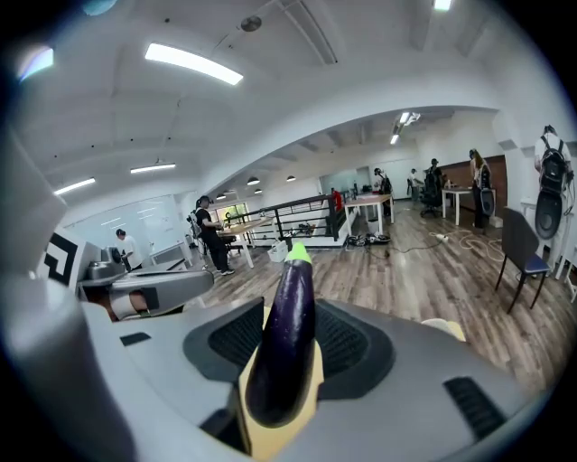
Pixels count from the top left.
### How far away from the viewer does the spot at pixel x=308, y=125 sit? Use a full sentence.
The spot at pixel x=308, y=125 sits 213.9 cm from the camera.

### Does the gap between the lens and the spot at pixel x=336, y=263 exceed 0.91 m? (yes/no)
Yes

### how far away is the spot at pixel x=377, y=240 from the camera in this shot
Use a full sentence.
Measured from the camera, the spot at pixel x=377, y=240 is 214.7 cm away.

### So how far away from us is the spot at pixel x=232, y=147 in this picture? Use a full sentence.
The estimated depth of the spot at pixel x=232, y=147 from the camera is 328.0 cm.

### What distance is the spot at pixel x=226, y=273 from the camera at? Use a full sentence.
Seen from the camera, the spot at pixel x=226, y=273 lies at a depth of 264.9 cm.

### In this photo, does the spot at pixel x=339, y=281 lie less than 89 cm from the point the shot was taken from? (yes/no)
No

